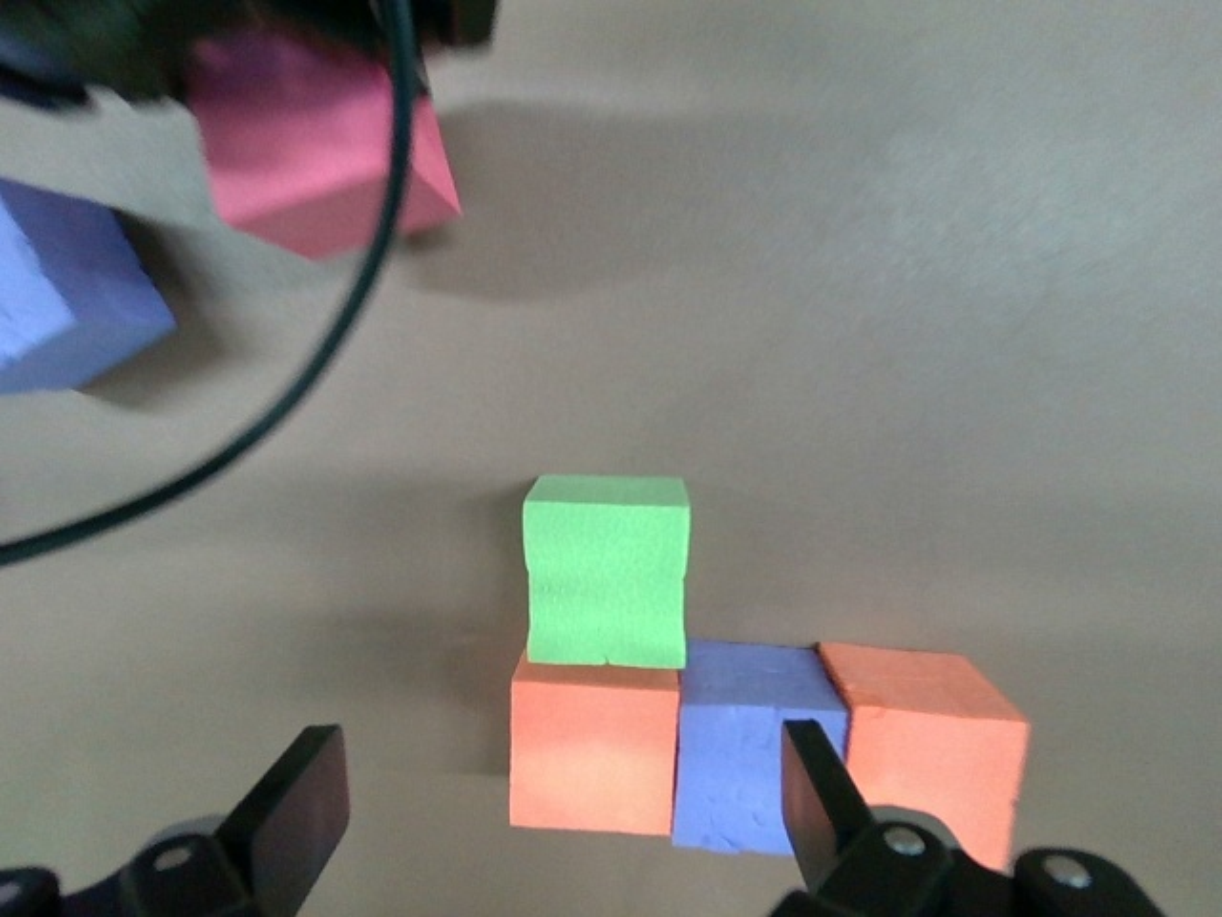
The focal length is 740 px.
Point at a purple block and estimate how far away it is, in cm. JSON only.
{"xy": [755, 747], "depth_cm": 27.0}
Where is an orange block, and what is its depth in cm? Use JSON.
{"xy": [594, 747], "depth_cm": 27.4}
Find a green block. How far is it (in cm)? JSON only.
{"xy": [608, 570], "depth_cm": 26.3}
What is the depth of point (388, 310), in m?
0.312
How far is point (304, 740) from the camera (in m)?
0.139
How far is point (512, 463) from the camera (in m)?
0.319
